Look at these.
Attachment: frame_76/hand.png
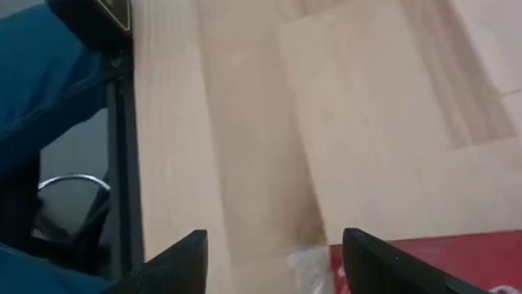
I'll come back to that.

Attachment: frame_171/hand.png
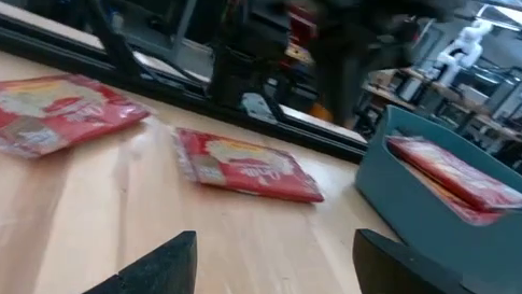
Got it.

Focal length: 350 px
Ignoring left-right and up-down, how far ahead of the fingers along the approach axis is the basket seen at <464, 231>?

0.215 meters

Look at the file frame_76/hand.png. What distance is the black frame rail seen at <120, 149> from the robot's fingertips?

0.128 meters

